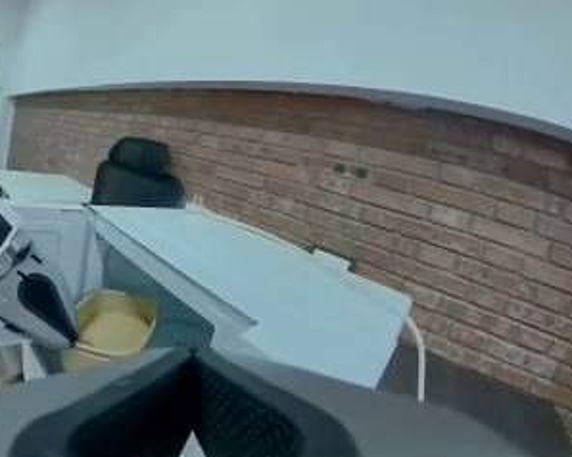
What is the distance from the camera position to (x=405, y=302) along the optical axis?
422 millimetres

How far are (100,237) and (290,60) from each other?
0.77 metres

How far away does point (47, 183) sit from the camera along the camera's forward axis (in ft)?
4.47

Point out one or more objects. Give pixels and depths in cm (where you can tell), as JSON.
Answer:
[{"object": "microwave", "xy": [240, 277], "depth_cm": 32.8}, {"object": "container", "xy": [110, 327]}]

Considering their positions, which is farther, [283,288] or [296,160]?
[296,160]

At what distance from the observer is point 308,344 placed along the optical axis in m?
0.24

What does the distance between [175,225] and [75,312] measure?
211mm

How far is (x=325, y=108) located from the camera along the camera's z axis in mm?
929

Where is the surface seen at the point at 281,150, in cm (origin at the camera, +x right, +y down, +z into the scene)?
(-1.1, -27.1, 100.5)

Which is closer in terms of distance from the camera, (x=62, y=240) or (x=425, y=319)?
(x=62, y=240)

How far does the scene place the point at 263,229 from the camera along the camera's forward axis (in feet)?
3.43

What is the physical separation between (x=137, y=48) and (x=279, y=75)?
0.88m

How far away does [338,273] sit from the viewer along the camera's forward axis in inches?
18.32

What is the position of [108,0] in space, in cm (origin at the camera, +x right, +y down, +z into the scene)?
(-105.2, -149.2, 130.3)

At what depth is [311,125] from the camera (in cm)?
95.1

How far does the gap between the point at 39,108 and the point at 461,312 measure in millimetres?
3536

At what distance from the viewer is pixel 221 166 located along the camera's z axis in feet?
3.67

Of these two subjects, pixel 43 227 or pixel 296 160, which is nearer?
pixel 43 227
